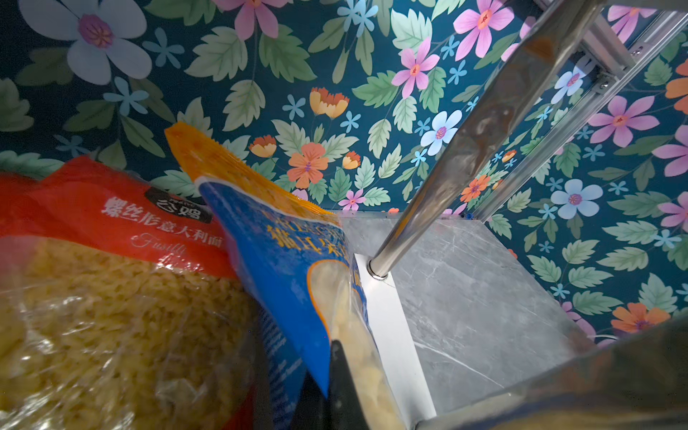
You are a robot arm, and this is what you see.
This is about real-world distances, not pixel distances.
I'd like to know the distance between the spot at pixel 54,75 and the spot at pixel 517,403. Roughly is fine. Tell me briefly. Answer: roughly 444 millimetres
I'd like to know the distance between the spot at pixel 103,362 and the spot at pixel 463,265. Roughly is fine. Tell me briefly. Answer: roughly 553 millimetres
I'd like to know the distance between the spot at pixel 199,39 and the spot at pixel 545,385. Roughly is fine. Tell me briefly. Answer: roughly 382 millimetres
